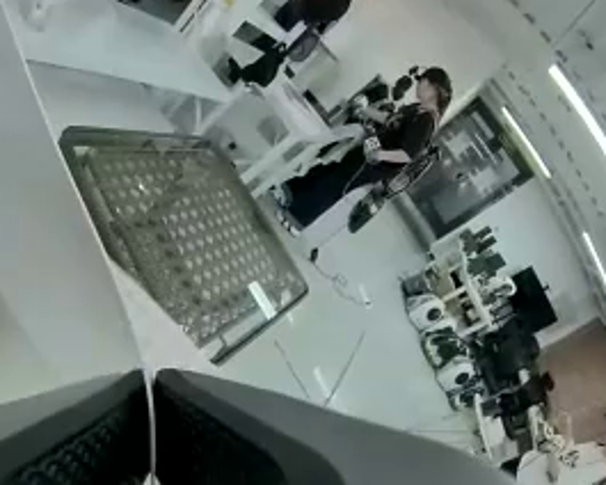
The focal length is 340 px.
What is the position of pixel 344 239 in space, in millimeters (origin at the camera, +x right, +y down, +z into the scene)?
(409, -32, 3614)

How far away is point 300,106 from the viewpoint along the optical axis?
2048mm

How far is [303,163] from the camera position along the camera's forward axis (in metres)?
2.378

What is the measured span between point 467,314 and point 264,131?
11.695 ft

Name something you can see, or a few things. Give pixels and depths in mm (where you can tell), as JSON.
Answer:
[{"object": "tablecloth", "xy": [5, 168]}, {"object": "table", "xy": [181, 232], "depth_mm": 788}]

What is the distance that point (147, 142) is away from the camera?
33.35 inches

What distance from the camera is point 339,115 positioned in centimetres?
465.7

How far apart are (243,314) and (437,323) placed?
143.00 inches

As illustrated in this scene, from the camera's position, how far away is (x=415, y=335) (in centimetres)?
393.1

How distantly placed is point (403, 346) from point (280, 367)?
6.392 ft

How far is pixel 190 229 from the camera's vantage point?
82.1cm

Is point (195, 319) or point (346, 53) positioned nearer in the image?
point (195, 319)

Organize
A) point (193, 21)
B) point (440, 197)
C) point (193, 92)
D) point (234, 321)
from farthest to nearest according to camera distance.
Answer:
point (440, 197) → point (193, 21) → point (193, 92) → point (234, 321)

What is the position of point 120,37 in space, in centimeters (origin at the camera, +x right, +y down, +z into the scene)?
(-66.3, -81.5, 108.2)

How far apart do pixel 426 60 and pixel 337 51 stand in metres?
1.139

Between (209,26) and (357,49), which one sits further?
(357,49)

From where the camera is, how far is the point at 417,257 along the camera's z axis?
5.832 metres

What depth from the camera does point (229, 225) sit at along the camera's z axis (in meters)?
0.971
